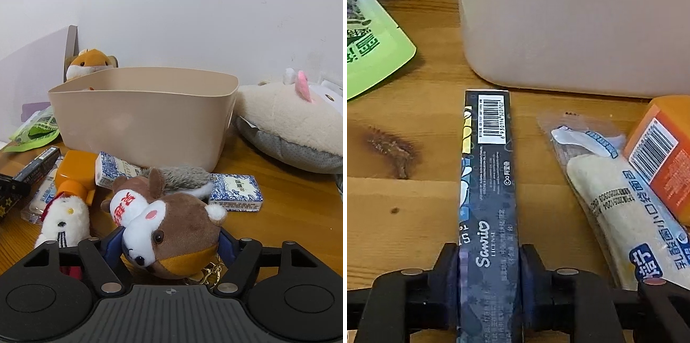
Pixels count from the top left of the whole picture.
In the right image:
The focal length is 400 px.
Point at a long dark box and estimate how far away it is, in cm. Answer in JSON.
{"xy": [490, 183], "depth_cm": 15.9}
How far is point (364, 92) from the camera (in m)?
0.246
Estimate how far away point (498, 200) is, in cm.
15.4
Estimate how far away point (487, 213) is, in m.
0.151
